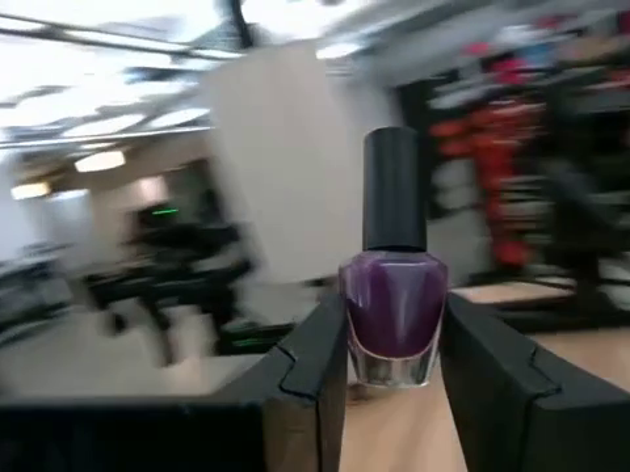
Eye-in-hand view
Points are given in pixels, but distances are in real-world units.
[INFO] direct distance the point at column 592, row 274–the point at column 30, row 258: 4783mm
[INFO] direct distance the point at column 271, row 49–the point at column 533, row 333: 458mm
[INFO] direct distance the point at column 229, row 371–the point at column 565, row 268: 536mm
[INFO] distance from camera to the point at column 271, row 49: 416mm
